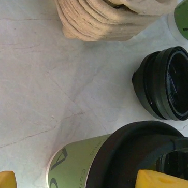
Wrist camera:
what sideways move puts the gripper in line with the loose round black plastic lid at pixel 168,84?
right 10.3 centimeters
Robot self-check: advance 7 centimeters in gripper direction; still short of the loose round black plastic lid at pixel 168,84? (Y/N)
Y
